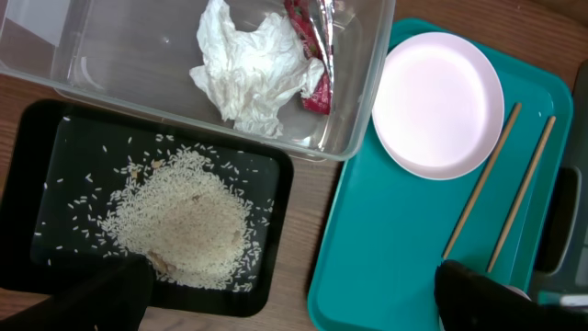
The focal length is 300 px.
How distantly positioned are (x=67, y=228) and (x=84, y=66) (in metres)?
0.178

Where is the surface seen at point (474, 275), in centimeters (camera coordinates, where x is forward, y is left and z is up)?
(8.0, -4.9, -2.9)

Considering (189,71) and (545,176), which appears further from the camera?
(545,176)

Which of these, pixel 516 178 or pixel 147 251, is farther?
pixel 516 178

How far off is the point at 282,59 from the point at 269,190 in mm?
154

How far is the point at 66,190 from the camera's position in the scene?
0.323 m

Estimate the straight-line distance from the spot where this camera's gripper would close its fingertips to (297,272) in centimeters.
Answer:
29.2

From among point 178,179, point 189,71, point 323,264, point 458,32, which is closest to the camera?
point 189,71

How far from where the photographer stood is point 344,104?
36.5 cm

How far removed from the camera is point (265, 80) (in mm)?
332

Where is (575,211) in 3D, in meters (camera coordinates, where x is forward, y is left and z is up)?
(0.397, -0.377, -0.061)

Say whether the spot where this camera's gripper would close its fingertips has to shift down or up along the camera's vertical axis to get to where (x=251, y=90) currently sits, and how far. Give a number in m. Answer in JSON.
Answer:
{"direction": "up", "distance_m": 0.117}

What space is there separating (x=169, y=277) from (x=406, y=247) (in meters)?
0.297

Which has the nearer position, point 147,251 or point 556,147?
point 147,251

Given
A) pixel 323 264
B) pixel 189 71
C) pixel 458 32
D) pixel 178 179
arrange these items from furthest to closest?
pixel 458 32
pixel 323 264
pixel 178 179
pixel 189 71

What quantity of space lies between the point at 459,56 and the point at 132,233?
1.517 feet

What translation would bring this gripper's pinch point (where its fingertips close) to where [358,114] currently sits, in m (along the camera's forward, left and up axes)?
(0.181, -0.060, 0.082)

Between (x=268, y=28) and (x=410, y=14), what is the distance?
198 millimetres

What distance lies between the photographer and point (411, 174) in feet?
1.291

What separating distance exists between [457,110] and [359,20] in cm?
17.7

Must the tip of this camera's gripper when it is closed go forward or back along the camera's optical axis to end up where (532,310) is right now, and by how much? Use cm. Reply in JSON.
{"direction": "back", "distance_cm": 3.3}

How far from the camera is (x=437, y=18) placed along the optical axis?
39.9 centimetres

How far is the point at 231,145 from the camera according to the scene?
351mm

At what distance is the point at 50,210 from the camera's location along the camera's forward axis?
0.320 m

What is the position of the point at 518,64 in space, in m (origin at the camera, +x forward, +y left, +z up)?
(0.408, -0.310, 0.141)

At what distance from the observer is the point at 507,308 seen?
6.5cm

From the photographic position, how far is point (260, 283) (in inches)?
14.10
